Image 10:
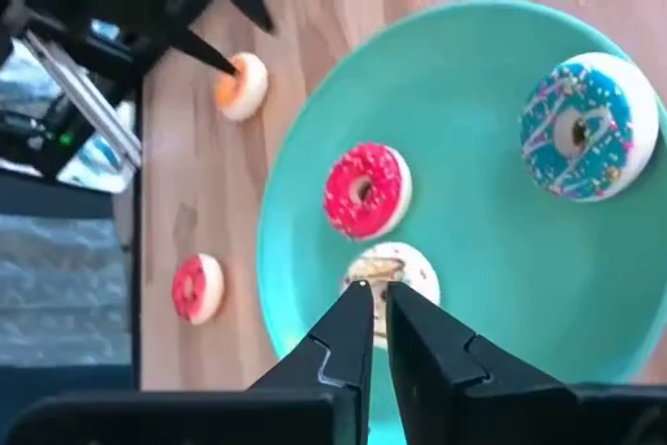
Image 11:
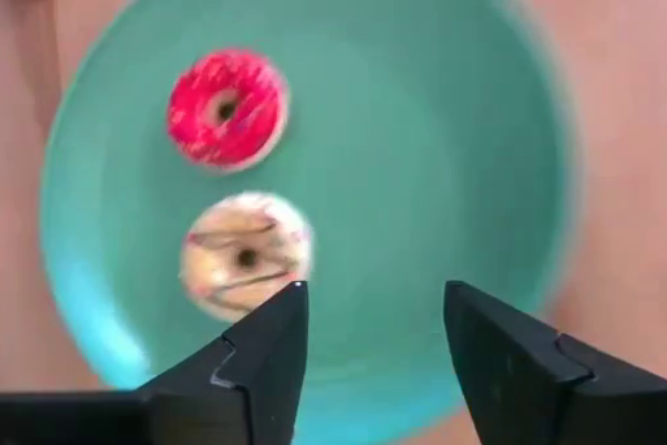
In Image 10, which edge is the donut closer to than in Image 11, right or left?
Right
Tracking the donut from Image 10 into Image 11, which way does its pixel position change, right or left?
Left
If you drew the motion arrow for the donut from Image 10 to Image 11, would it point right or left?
Left
